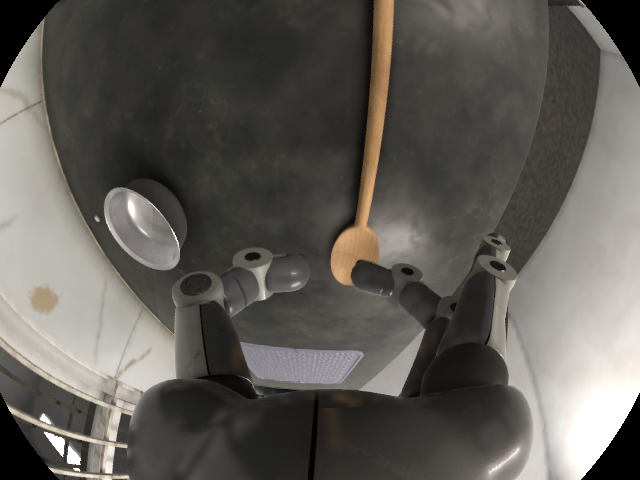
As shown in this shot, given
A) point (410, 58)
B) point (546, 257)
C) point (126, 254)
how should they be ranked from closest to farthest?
1. point (410, 58)
2. point (126, 254)
3. point (546, 257)

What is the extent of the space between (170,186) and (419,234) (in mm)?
254

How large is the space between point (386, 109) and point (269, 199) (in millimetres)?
120

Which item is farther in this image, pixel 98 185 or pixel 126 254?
pixel 126 254

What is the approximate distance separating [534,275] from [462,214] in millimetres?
2291

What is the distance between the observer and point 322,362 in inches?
18.63

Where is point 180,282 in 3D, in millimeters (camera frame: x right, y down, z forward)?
(-74, 23, 95)

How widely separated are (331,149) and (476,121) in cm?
12.6

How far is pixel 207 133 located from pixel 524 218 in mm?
1938

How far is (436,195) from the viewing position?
172 millimetres

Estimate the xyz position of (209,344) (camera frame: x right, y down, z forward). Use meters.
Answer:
(-0.041, 0.039, 0.065)

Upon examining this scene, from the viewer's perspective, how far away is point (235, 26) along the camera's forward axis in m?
0.085

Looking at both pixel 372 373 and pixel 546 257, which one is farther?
pixel 546 257

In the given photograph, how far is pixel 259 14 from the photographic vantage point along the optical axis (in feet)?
0.264

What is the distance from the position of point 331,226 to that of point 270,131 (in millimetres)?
101

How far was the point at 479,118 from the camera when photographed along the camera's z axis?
0.394 ft

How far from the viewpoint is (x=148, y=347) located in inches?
13.15

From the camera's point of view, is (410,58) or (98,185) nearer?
(410,58)

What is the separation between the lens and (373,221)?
194 millimetres

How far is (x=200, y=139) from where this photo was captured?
0.465 ft

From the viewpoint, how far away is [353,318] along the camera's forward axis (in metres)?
0.316

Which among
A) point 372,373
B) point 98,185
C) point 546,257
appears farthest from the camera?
point 546,257

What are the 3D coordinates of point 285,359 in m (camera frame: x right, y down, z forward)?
(-0.085, 0.294, 0.465)
